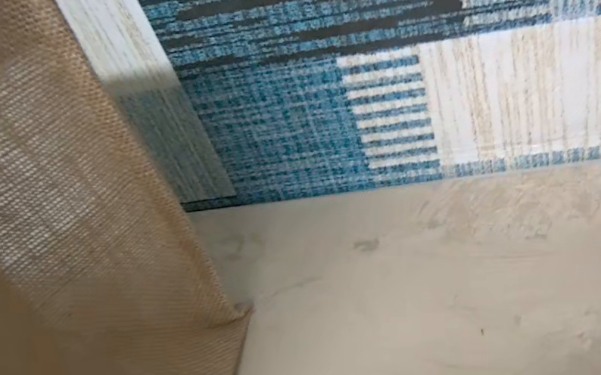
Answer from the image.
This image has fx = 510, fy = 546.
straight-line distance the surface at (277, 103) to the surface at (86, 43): 157 millimeters.
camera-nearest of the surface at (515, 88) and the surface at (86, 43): The surface at (515, 88).
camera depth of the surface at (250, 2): 452 millimeters.
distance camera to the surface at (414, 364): 316 millimeters.
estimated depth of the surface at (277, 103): 496 millimeters.
